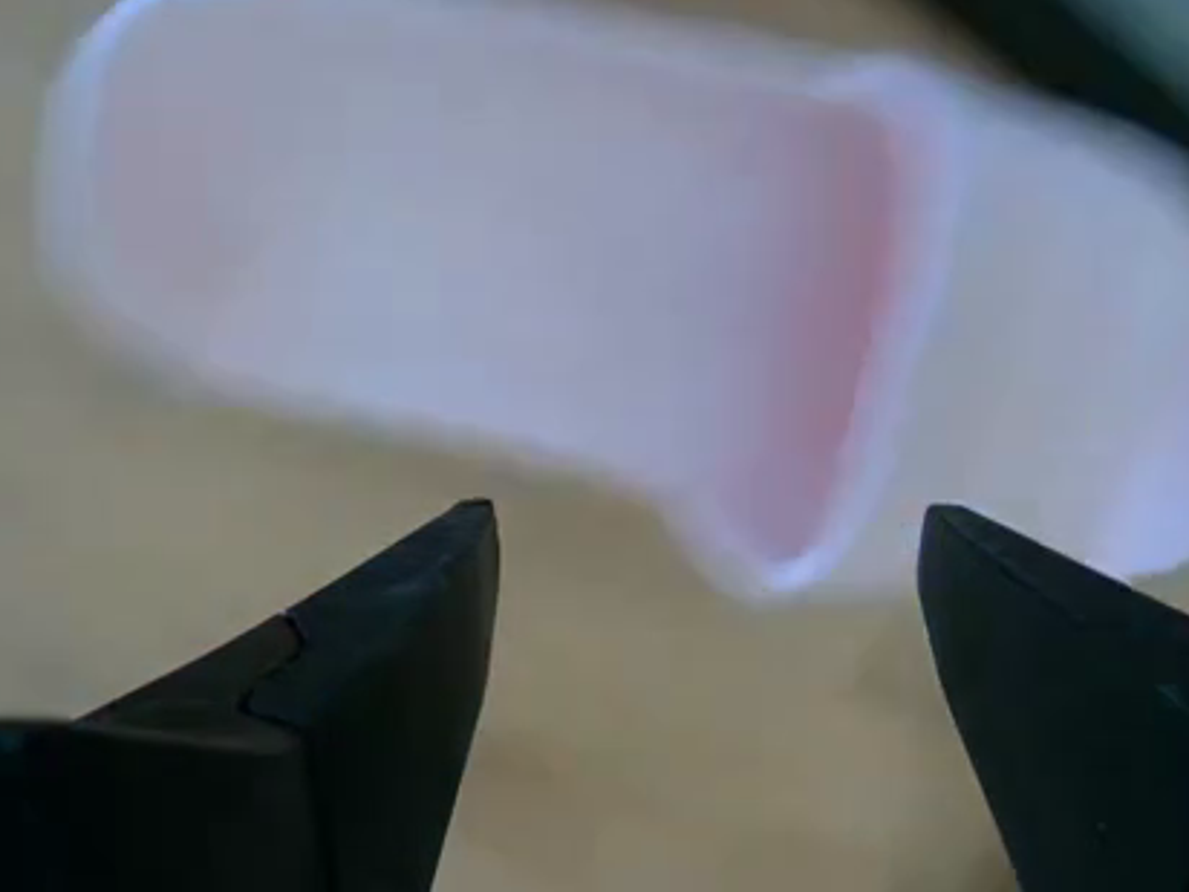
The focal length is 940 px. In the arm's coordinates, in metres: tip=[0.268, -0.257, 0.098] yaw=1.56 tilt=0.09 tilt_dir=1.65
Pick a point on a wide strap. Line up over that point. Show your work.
Wide strap: pixel (682, 330)
Where the gripper would land: (647, 345)
Gap right in the picture ≈ 0.006 m
Gap up in the picture ≈ 0.002 m
Picture right, in the arm's axes = (cos(yaw), sin(yaw)) = (cos(1.56), sin(1.56)) = (0.011, 1.000)
Picture up, in the arm's axes = (-sin(yaw), cos(yaw)) = (-1.000, 0.011)
Move = gap right · picture right + gap up · picture up = 0.006 · (0.011, 1.000) + 0.002 · (-1.000, 0.011) = (-0.002, 0.006) m
Goal = tip + move = (0.268, -0.257) + (-0.002, 0.006) = (0.266, -0.251) m
Distance to move = √((-0.002)² + 0.006²) = 0.006 m
Lined up already (within 0.02 m)? 0.006 < 0.02, so yes
